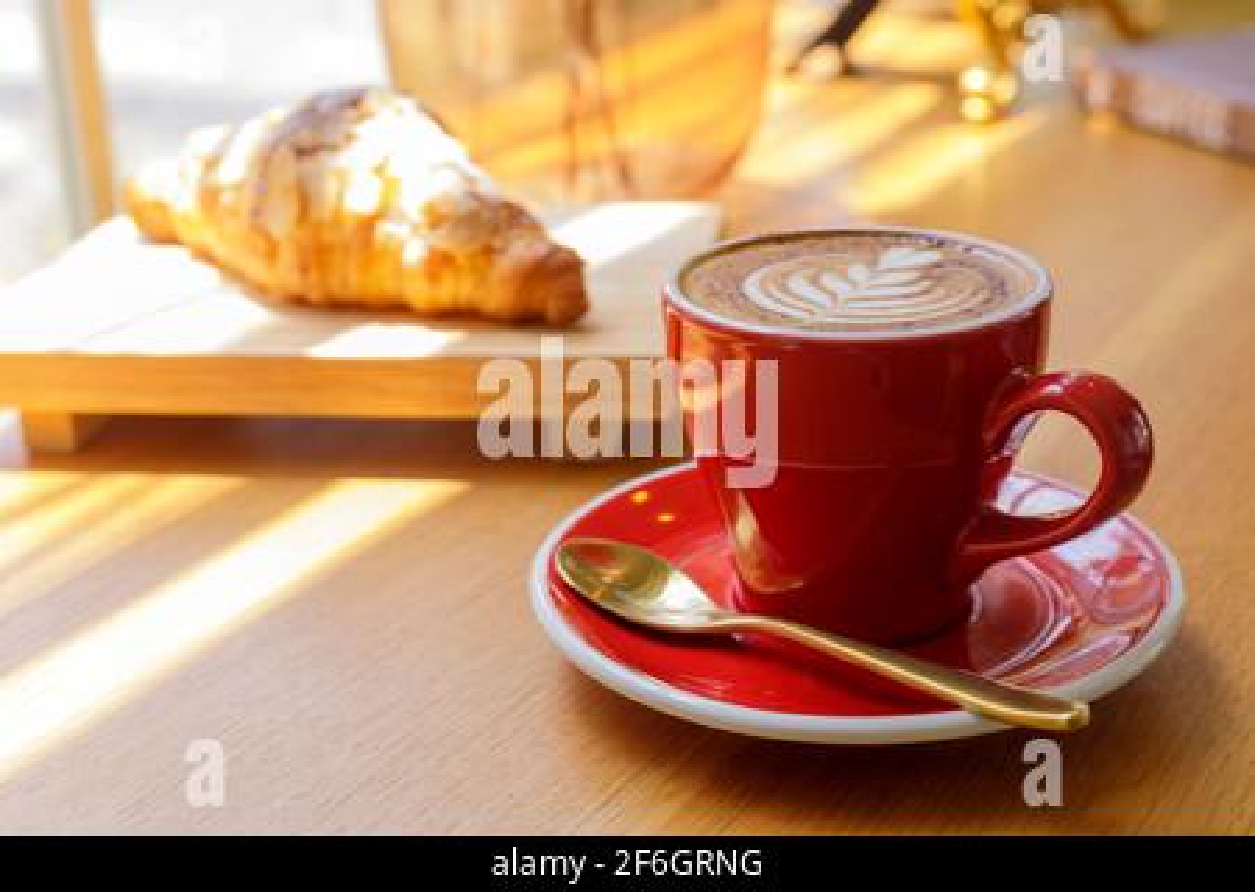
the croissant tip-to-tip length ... 5.1 in
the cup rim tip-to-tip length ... 3.4 in
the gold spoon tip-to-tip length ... 5.0 in
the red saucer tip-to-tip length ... 5.5 in
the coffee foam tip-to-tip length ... 3.2 in
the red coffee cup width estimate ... 3.5 in
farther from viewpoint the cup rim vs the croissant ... the croissant
